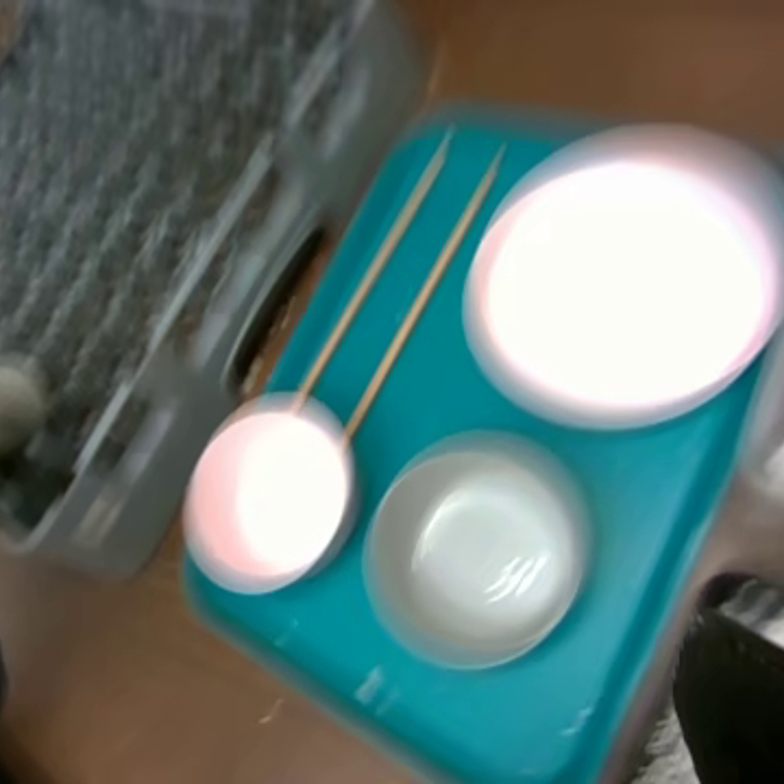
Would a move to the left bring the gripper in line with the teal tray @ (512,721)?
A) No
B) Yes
A

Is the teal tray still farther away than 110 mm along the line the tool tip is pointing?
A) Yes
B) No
A

